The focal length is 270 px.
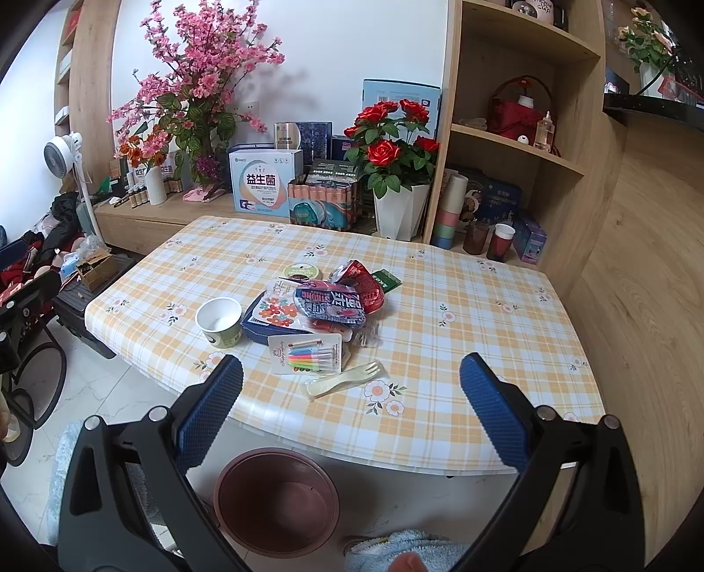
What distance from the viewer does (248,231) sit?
2.545ft

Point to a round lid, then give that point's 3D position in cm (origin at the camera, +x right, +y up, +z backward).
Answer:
[302,272], at (-11.1, 2.1, -59.1)

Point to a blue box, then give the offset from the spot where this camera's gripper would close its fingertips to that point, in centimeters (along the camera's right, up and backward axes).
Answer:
(264, 324), offset (-14.2, -3.0, -28.6)

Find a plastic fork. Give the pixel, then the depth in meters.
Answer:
(346, 381), 0.387 meters

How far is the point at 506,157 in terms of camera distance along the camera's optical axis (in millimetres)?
822

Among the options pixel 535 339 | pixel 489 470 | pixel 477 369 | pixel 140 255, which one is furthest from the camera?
pixel 140 255

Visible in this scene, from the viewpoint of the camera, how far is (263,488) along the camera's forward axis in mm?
544

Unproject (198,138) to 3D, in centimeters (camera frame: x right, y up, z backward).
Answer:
(-67.8, 63.1, -93.2)

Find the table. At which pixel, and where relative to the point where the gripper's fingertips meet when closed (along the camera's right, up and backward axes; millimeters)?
(462, 317), offset (228, -37, -402)

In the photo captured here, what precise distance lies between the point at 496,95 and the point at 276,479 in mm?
1354

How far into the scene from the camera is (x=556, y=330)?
1.653ft

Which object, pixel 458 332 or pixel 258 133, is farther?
pixel 258 133

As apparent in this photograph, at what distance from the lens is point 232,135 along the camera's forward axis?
107.9cm

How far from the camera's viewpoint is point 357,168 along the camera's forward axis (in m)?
0.865

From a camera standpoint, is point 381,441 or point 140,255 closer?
point 381,441

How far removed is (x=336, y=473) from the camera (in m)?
0.666

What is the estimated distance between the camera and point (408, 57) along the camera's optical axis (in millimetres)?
731

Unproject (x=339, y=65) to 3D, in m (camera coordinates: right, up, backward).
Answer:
(-0.053, 0.843, -0.807)

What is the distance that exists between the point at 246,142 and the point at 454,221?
0.992m

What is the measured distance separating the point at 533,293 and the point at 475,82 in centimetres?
72.8

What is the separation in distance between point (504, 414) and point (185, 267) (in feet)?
2.391
